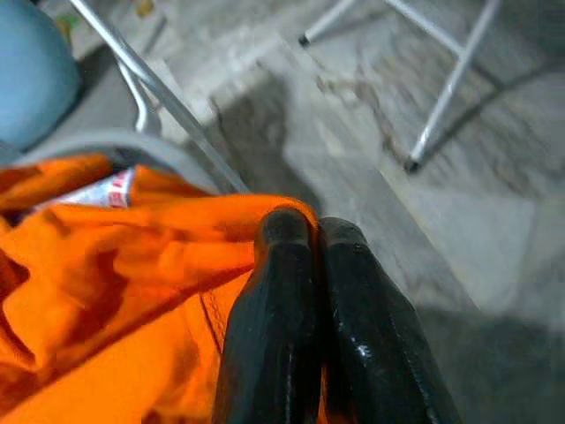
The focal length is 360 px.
the spot at pixel x=133, y=227 depth from viewpoint	13 centimeters
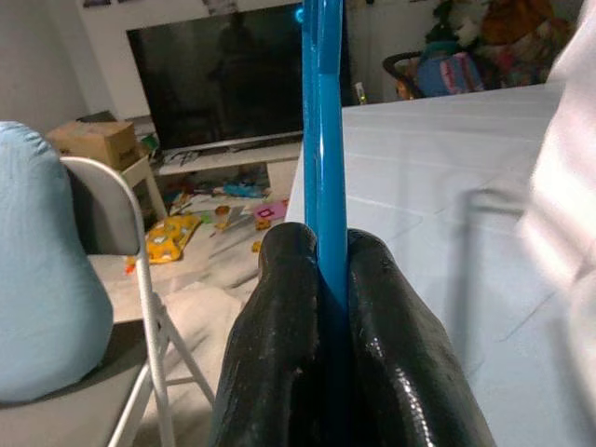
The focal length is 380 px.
the spot at pixel x=19, y=203 depth from viewpoint	60 centimeters
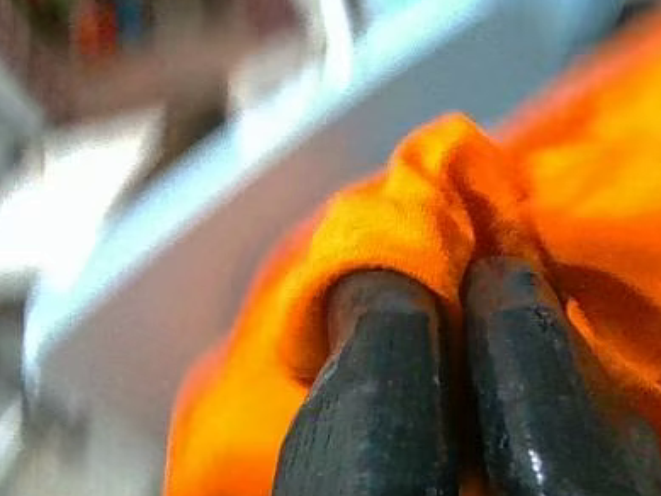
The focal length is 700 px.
the spot at pixel x=493, y=413 depth from viewpoint	6 centimeters
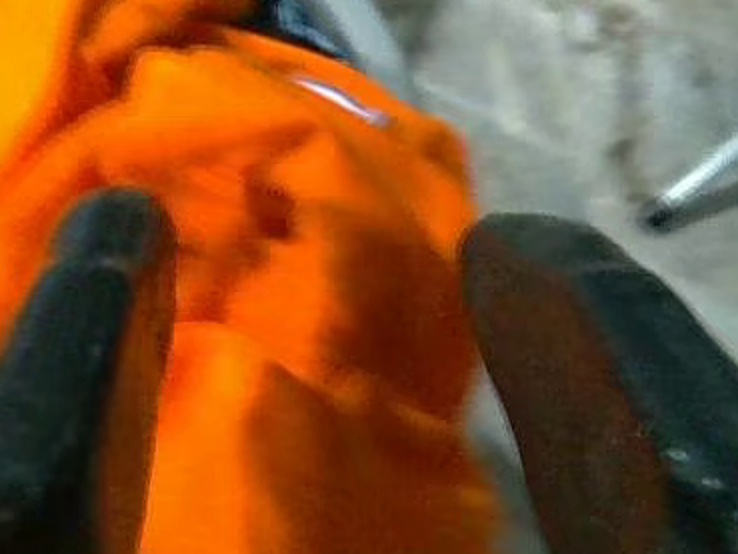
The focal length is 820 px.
the spot at pixel x=269, y=179 depth from viewpoint	18 centimeters
